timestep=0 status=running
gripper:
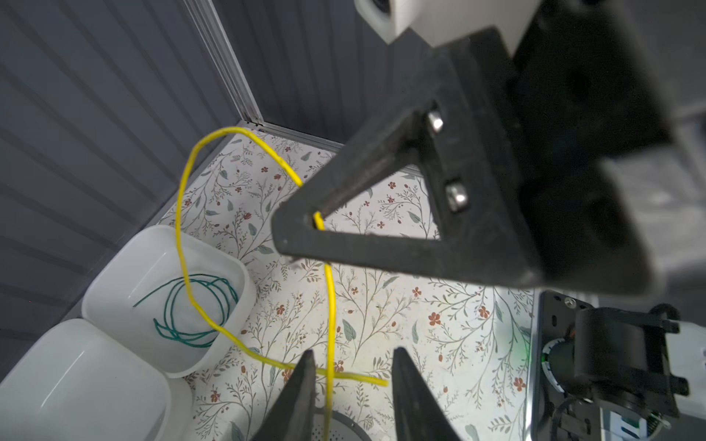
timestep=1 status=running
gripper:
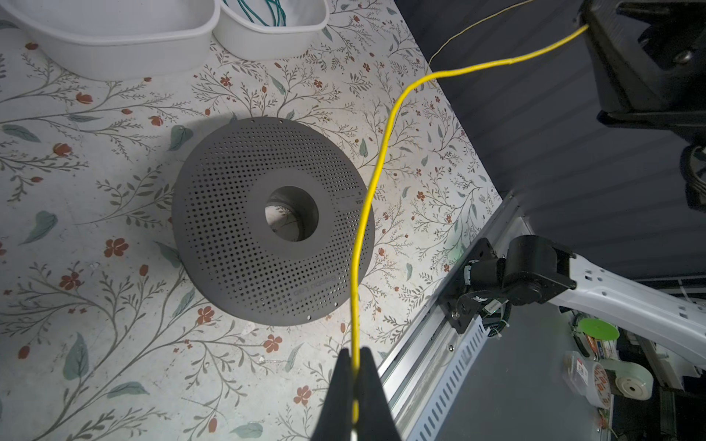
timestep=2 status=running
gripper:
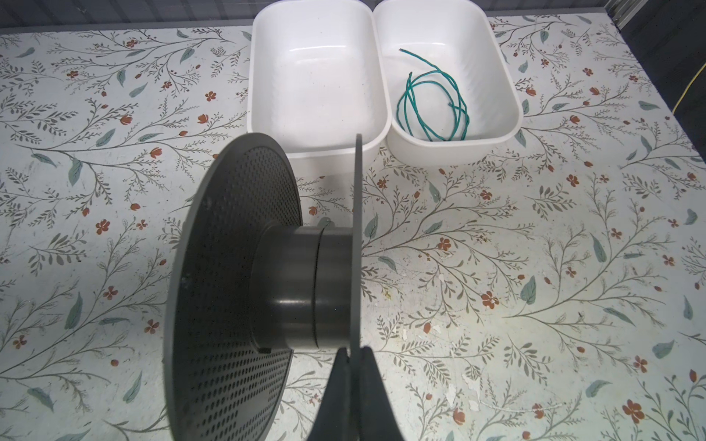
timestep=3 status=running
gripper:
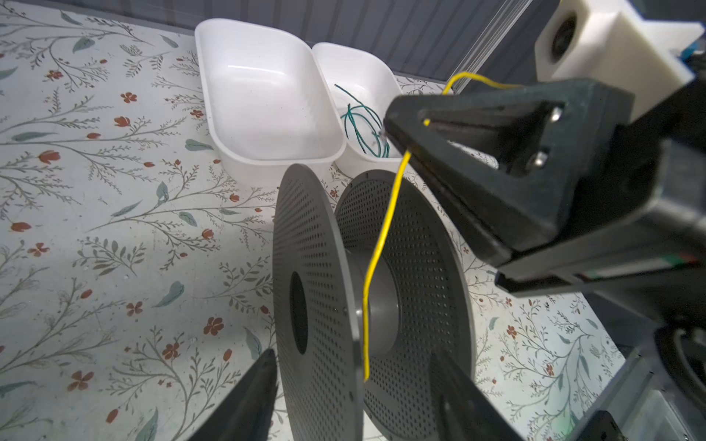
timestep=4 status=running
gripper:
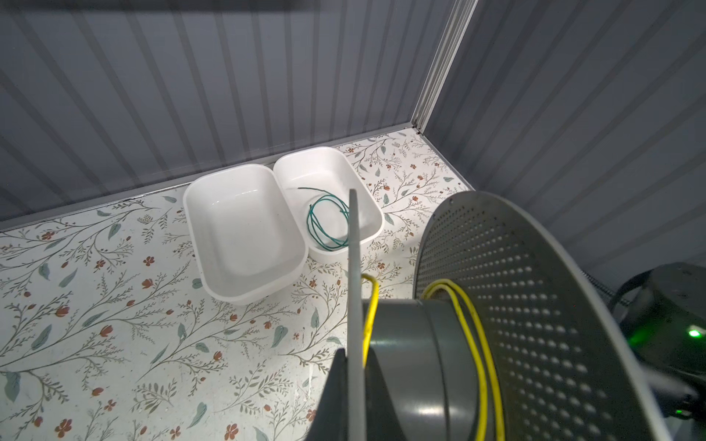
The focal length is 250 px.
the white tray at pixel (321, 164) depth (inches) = 22.9
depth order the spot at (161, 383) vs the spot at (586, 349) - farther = spot at (161, 383)
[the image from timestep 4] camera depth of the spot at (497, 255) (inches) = 4.0
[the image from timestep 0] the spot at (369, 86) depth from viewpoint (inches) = 19.1
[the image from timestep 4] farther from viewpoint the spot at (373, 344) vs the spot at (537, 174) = spot at (537, 174)
